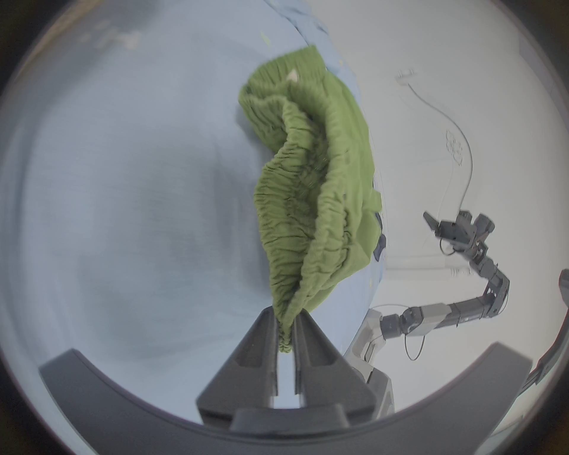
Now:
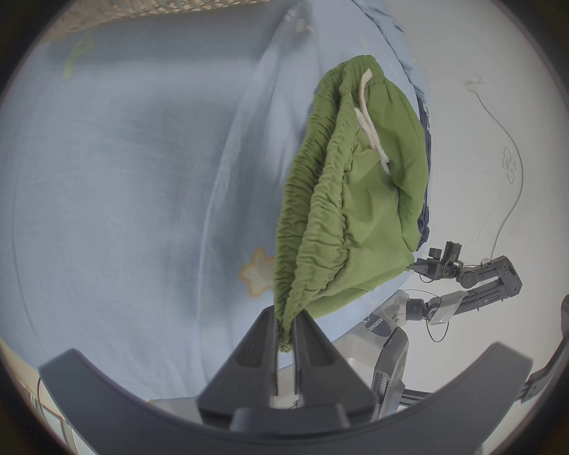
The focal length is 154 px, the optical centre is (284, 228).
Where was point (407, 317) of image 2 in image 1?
[385, 337]
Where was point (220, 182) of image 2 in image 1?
moved
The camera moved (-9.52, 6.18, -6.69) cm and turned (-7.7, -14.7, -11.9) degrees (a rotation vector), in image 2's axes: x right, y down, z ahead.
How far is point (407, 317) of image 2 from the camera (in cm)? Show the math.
In image 1: (385, 337)
Lens distortion: too large to triangulate
Estimated depth ~ 41.3 cm
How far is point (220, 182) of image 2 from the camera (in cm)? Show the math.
In image 1: it moved, so can't triangulate
Estimated depth ~ 8.4 cm
